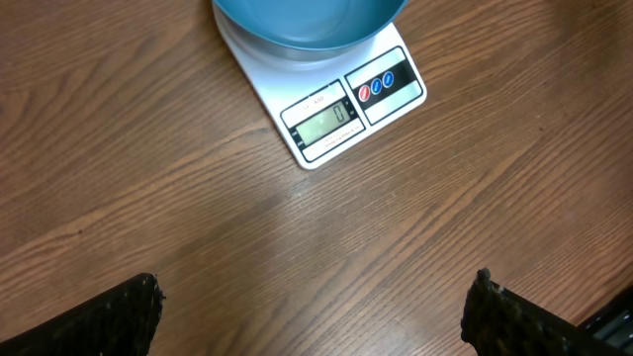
<question>Fingertips to the white scale at (334, 98): how far in cm?</question>
<answer>24.1 centimetres</answer>
<question>In 3D, how far are the fingertips from the display at (330, 119) in cm?</question>
<answer>23.3 centimetres</answer>
<question>How far am I from the blue bowl at (326, 25), measured at the fingertips in cm?</question>
<answer>28.0 centimetres</answer>
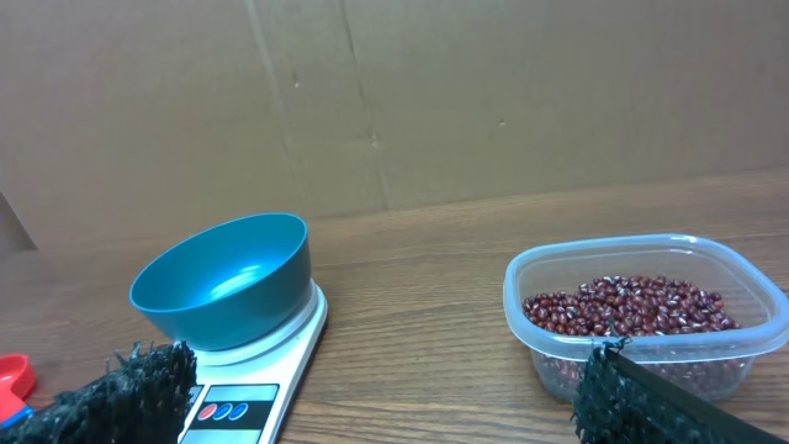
<question>Fingertips to the white scale at (250, 375): how far in cm?</question>
<answer>29.1 centimetres</answer>
<question>In 3D, how far are the fingertips from the blue bowl at (237, 263) in cm?</question>
<answer>40.0 centimetres</answer>
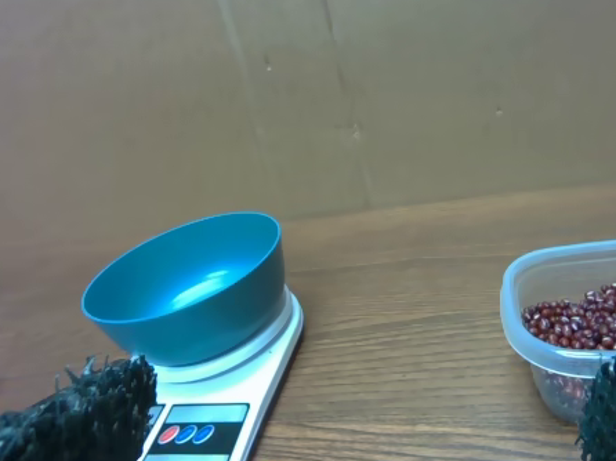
<question>Fingertips to the blue bowl at (207, 264): how far in cm?</question>
<answer>39.9 centimetres</answer>
<question>In 3D, how far are the fingertips from the white scale at (217, 394) in cm?</question>
<answer>29.2 centimetres</answer>
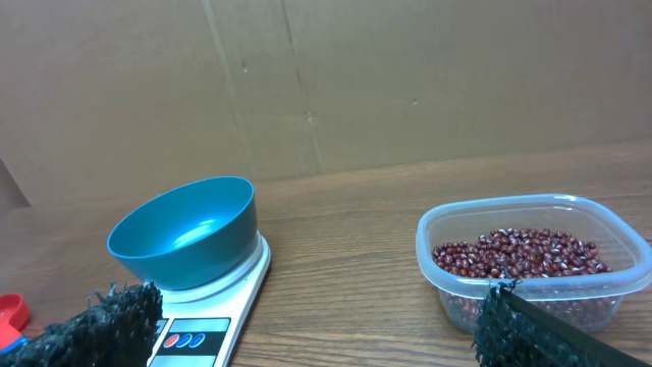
<question>Fingertips to the blue bowl at (211, 210): how far in cm?</question>
<answer>39.3 centimetres</answer>
<question>In 3D, how far are the fingertips from the white scale at (207, 310) in cm?</question>
<answer>29.2 centimetres</answer>
